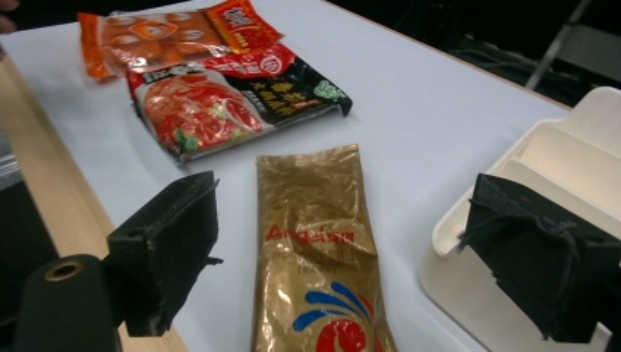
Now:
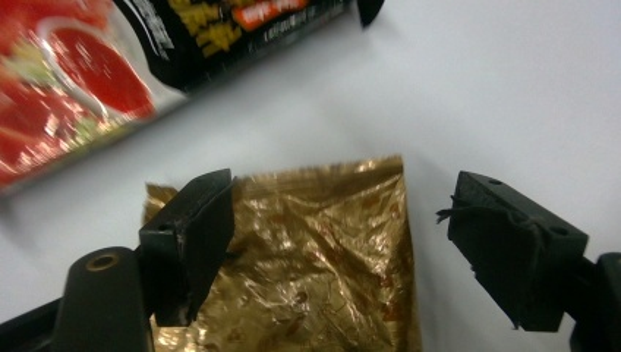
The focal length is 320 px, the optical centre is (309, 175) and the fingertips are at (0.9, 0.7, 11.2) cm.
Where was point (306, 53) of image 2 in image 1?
[319, 124]
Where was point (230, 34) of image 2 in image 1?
[290, 110]
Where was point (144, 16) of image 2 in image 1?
[255, 101]
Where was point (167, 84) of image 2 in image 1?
[267, 122]
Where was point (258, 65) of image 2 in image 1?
[298, 126]
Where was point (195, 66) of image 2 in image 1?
[278, 118]
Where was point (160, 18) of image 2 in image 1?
[261, 103]
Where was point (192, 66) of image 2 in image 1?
[276, 118]
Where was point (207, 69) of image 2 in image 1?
[283, 119]
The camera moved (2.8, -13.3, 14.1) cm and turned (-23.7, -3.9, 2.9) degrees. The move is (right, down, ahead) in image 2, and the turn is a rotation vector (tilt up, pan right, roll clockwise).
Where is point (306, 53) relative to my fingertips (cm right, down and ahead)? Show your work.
Match in image 1: (319, 124)
Lens distortion: small
With the camera's turn undone = (319, 124) rotated by (23.7, 3.9, -2.9) degrees = (338, -33)
Parallax in y = -33 - 53 = -86 px
Pixels from centre = -33 - 175 = -208 px
Depth = (focal length * move down - pixels from centre * move ahead) / parallax = (320 * (-13.3) - (-208) * 14.1) / (-86) = (-4256 - (-2932.8)) / (-86) = -1323.2 / (-86) = 15.4 cm
Right of the camera = (x - centre x) * depth / focal length = (306 - 309) * 15.4 / 320 = -0.1 cm
Down from the camera = (y - centre y) * depth / focal length = (53 - 175) * 15.4 / 320 = -5.9 cm
Offset = (right, down, depth) - fingertips = (-0.1, -5.9, 15.4) - (0.9, 0.7, 11.2) = (-1.0, -6.6, 4.2) cm
Between the fingers? no
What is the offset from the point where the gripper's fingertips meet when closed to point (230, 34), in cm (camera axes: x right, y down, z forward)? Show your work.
Match in image 1: (290, 110)
Lens distortion: small
With the camera's turn undone = (290, 110) rotated by (23.7, 3.9, -2.9) degrees = (303, -49)
Parallax in y = -49 - 34 = -83 px
Pixels from centre = -49 - 175 = -224 px
Depth = (focal length * move down - pixels from centre * move ahead) / parallax = (320 * (-13.3) - (-224) * 14.1) / (-83) = (-4256 - (-3158.4)) / (-83) = -1097.6 / (-83) = 13.2 cm
Right of the camera = (x - centre x) * depth / focal length = (230 - 309) * 13.2 / 320 = -3.3 cm
Down from the camera = (y - centre y) * depth / focal length = (34 - 175) * 13.2 / 320 = -5.8 cm
Offset = (right, down, depth) - fingertips = (-3.3, -5.8, 13.2) - (0.9, 0.7, 11.2) = (-4.2, -6.5, 2.0) cm
Between the fingers? no
